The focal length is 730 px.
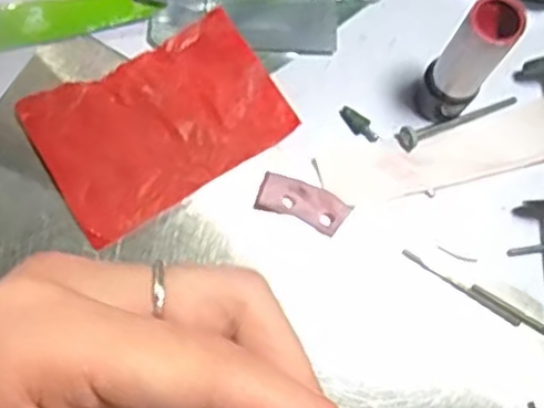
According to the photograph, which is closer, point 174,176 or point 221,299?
point 221,299

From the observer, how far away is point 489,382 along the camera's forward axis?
239mm

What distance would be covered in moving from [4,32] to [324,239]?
0.135m

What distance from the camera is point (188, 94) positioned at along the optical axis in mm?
256

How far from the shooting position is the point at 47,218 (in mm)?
241

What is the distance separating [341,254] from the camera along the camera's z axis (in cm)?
24.7

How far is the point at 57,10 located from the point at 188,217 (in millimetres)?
91

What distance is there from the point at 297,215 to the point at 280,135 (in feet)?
0.096

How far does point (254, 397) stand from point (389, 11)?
0.168 meters

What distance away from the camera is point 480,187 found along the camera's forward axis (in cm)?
25.6

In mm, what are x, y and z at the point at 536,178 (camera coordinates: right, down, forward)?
(92, -9, 258)

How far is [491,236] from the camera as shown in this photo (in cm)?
25.3

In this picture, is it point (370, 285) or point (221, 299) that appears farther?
point (370, 285)

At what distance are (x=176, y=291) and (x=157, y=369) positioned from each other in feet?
0.097

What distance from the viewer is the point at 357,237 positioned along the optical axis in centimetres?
24.8

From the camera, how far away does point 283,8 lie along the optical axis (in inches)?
10.45

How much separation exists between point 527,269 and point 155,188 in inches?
5.09

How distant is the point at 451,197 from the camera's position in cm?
25.4

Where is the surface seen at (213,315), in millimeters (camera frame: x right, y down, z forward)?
(-14, 27, 178)

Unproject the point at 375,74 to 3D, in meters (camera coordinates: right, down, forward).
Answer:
(0.038, -0.047, 0.266)
